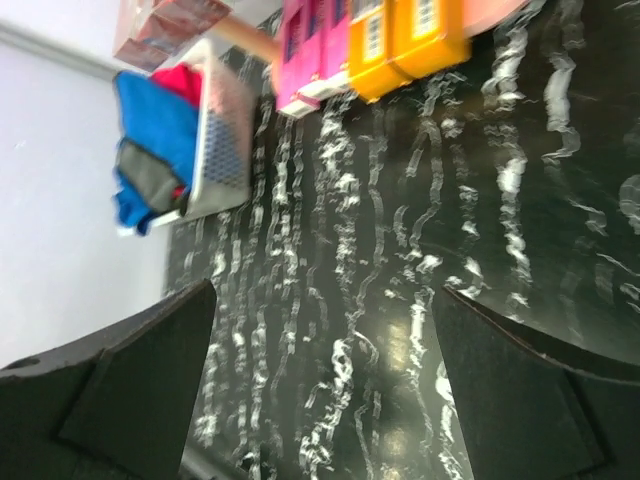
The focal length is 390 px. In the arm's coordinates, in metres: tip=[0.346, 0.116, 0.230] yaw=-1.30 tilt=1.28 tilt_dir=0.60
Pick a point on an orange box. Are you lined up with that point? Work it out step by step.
Orange box: pixel (430, 44)
Where the gripper would land, going straight down: (534, 319)
Offset right in the picture ≈ -0.021 m
Offset up in the picture ≈ 0.216 m
Picture right, in the arm's axes = (cos(yaw), sin(yaw)) = (cos(-1.30), sin(-1.30)) = (0.267, -0.964)
Picture up, in the arm's axes = (-sin(yaw), cos(yaw)) = (0.964, 0.267)
Move = offset right · picture right + offset up · picture up = -0.021 · (0.267, -0.964) + 0.216 · (0.964, 0.267) = (0.203, 0.078) m
Goal = tip + move = (0.346, 0.116) + (0.203, 0.078) = (0.549, 0.194) m
Distance to move = √(0.203² + 0.078²) = 0.217 m
Lined up (within 0.02 m)? 0.217 ≥ 0.02, so no
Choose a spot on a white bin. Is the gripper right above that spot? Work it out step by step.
White bin: pixel (221, 187)
Where the gripper would land, going straight down: (534, 319)
Offset right in the picture ≈ -0.370 m
Offset up in the picture ≈ 0.208 m
Picture right, in the arm's axes = (cos(yaw), sin(yaw)) = (cos(-1.30), sin(-1.30)) = (0.267, -0.964)
Picture up, in the arm's axes = (-sin(yaw), cos(yaw)) = (0.964, 0.267)
Move = offset right · picture right + offset up · picture up = -0.370 · (0.267, -0.964) + 0.208 · (0.964, 0.267) = (0.102, 0.412) m
Goal = tip + move = (0.346, 0.116) + (0.102, 0.412) = (0.448, 0.528) m
Distance to move = √(0.102² + 0.412²) = 0.424 m
Lined up (within 0.02 m)? 0.424 ≥ 0.02, so no
